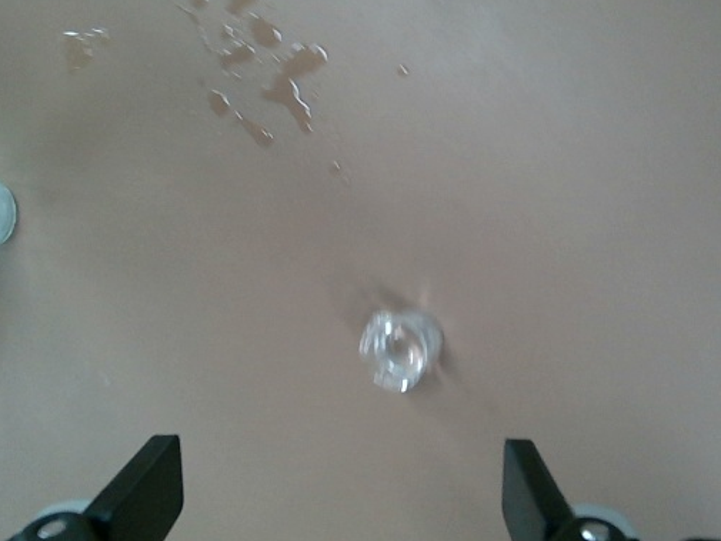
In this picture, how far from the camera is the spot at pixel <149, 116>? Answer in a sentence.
Measured from the camera, the spot at pixel <149, 116> is 0.515m away.
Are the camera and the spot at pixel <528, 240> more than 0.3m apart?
Yes
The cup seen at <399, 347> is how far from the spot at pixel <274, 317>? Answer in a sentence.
The actual distance between the spot at pixel <274, 317> and the cup seen at <399, 347> is close to 0.114m.
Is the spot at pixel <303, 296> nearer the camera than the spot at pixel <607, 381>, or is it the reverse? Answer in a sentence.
Of the spot at pixel <303, 296> and the spot at pixel <607, 381>, the shallower in depth is the spot at pixel <607, 381>.
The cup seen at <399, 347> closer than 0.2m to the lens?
No
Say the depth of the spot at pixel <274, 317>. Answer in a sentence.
In camera coordinates, the spot at pixel <274, 317> has a depth of 0.478m.
